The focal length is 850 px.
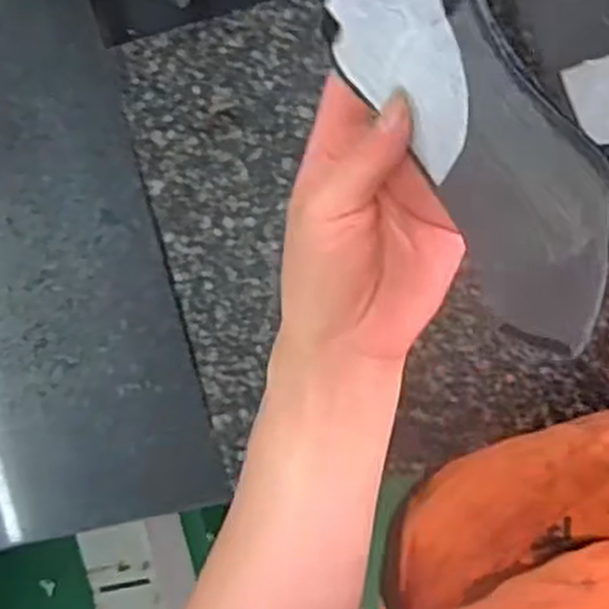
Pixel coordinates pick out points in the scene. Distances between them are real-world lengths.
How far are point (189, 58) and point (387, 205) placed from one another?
11.72 inches

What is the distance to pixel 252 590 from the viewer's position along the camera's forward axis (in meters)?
0.376

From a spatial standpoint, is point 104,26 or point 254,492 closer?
point 254,492

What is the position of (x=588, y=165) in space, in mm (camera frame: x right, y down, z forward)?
(95, -47, 272)

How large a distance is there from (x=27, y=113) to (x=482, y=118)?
1.423 ft

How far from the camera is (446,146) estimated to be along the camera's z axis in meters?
0.329

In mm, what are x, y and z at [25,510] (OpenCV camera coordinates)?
(-208, 153, 712)

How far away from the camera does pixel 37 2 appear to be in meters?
0.630

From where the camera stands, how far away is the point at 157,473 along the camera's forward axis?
2.184 ft

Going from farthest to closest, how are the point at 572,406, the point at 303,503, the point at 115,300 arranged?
the point at 115,300 → the point at 572,406 → the point at 303,503

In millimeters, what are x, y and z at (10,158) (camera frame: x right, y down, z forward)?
(-212, -110, 653)

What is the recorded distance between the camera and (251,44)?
1.922ft

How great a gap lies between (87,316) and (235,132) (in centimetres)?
17.9

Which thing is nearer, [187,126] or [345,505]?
[345,505]

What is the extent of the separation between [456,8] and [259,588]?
9.81 inches

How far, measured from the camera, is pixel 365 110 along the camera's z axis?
35.4 centimetres

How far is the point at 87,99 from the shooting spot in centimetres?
62.8

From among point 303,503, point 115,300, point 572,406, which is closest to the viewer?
point 303,503

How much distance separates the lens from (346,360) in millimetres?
356

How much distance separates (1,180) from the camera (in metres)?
0.655

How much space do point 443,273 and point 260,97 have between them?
11.16 inches

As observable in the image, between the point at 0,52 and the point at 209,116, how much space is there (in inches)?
6.50

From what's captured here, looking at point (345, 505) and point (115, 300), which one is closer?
point (345, 505)
